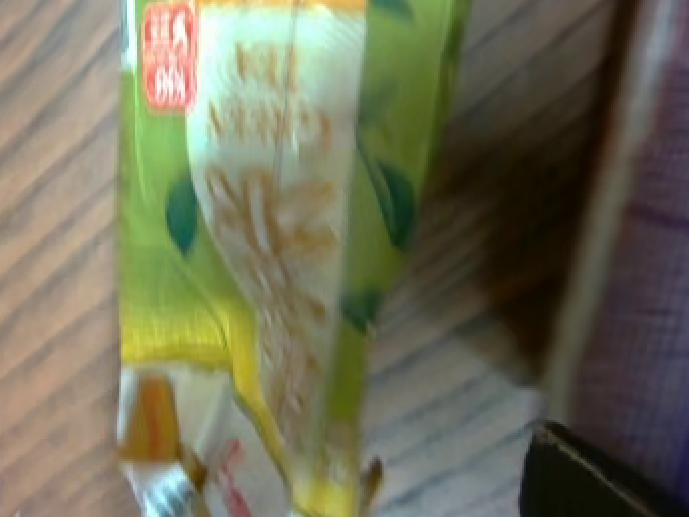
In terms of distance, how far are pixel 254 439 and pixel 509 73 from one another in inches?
3.42

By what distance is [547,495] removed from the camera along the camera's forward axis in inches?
3.66

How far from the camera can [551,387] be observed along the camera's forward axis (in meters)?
0.149

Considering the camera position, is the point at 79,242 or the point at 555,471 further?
the point at 79,242

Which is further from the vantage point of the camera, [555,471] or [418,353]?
[418,353]

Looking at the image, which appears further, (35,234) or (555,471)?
(35,234)

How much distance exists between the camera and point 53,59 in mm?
134

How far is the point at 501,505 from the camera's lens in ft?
0.516

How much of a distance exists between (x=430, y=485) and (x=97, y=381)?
0.267 ft

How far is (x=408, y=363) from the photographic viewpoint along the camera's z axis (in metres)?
0.150

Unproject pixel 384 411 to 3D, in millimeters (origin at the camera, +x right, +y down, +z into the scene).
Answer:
(8, 34, 152)

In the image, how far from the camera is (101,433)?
0.154m

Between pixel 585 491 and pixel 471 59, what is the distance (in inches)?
3.35

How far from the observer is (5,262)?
0.144 metres

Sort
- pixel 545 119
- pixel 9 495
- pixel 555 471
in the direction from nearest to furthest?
pixel 555 471
pixel 545 119
pixel 9 495

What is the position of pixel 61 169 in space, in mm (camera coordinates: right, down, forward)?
(-64, -20, 139)

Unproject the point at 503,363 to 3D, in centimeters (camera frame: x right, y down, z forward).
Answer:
(3.4, 2.2, 14.9)

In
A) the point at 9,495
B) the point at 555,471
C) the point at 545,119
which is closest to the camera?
the point at 555,471

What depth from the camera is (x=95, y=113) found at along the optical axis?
0.448 feet

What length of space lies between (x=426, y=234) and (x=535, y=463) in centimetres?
5.8

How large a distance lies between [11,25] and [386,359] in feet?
0.365

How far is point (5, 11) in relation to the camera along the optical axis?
13.1 cm

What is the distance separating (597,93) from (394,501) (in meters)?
0.100
